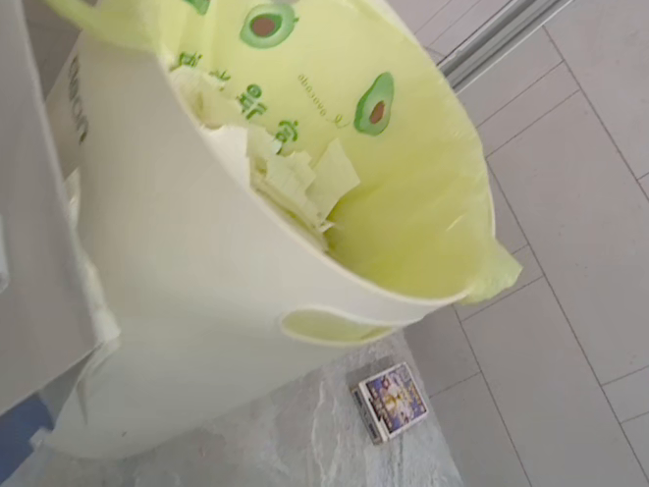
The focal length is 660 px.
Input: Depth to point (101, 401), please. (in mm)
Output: Roughly 395 mm
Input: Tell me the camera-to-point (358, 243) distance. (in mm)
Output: Roughly 467 mm
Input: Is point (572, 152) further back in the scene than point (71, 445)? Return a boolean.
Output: True
